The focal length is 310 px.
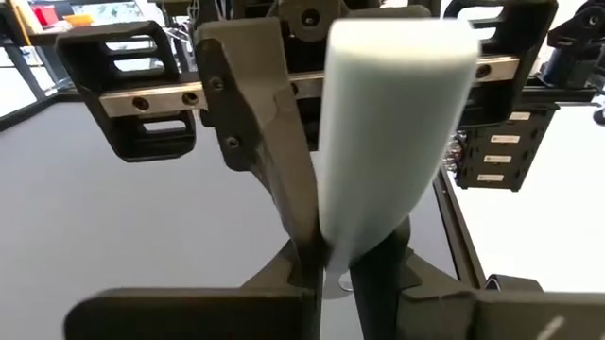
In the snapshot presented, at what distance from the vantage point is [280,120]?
96 millimetres

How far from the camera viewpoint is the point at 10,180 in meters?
0.415

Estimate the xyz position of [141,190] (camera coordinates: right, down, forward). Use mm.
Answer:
(-205, 22, 380)

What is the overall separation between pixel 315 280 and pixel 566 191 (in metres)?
2.086

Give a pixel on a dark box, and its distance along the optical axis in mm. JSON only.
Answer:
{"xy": [500, 155], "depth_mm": 579}

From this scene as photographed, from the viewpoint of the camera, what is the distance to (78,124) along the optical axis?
55.5 centimetres

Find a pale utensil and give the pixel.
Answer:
[388, 142]

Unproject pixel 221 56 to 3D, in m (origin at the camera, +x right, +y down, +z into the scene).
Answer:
(-0.027, -0.038, 0.100)

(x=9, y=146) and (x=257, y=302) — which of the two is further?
(x=9, y=146)

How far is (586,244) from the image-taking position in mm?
1322

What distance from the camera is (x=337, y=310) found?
23.5 cm

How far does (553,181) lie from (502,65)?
2.023 meters

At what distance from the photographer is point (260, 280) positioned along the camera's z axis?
2.46 inches

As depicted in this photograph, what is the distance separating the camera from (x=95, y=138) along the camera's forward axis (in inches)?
19.85

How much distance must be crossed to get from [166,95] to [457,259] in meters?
0.260

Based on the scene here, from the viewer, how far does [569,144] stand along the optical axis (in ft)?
6.506

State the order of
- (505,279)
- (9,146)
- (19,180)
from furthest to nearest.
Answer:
(9,146) → (19,180) → (505,279)

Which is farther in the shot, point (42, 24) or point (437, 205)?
point (42, 24)

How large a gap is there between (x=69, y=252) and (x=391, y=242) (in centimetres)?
34.6
